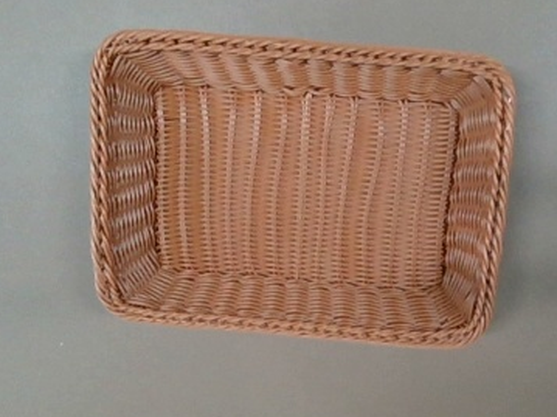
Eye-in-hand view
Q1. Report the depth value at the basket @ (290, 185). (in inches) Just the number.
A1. 21.9

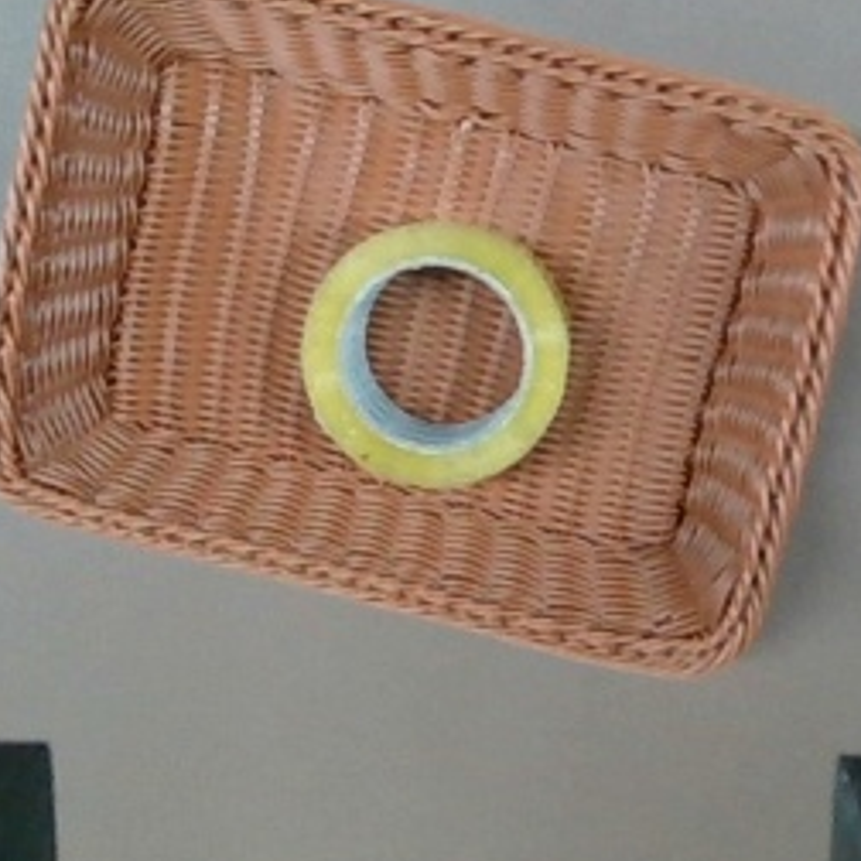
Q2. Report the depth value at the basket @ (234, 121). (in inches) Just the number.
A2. 23.6

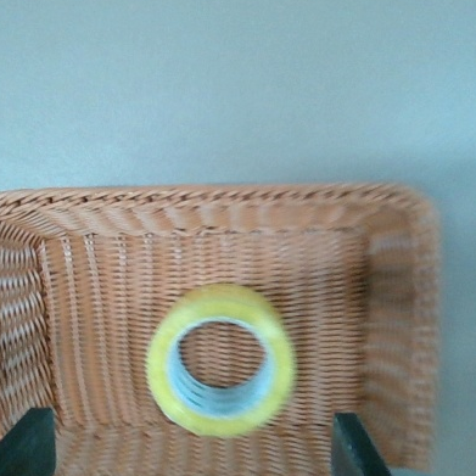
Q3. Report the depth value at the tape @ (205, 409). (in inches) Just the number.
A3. 14.7

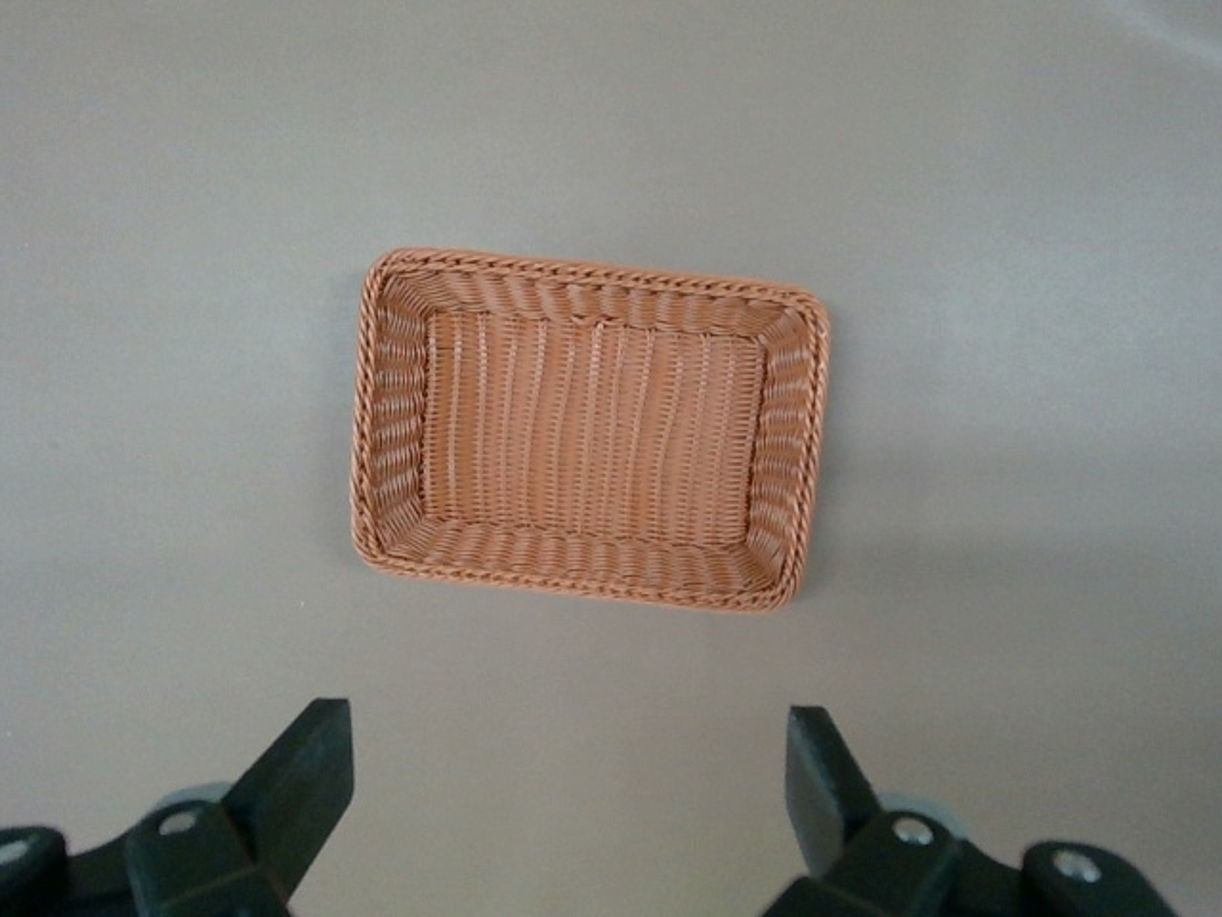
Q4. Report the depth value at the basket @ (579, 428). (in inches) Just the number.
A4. 23.9

